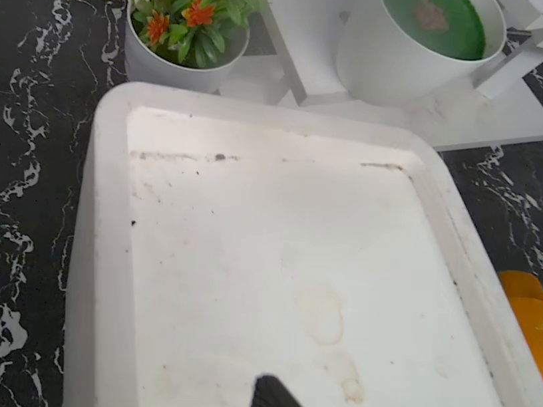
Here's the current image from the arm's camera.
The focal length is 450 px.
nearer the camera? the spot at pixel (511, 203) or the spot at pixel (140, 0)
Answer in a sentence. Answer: Between the spot at pixel (511, 203) and the spot at pixel (140, 0), the one that comes first in depth is the spot at pixel (140, 0).
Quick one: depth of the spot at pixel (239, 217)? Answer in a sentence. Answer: The camera is separated from the spot at pixel (239, 217) by 225 mm.
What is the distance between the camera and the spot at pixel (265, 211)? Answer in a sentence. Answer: The range from the camera to the spot at pixel (265, 211) is 234 mm.
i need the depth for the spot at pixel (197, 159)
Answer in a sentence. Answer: The camera depth at the spot at pixel (197, 159) is 225 mm.
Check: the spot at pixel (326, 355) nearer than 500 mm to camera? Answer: yes
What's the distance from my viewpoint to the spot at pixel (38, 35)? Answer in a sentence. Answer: The spot at pixel (38, 35) is at a depth of 487 mm.
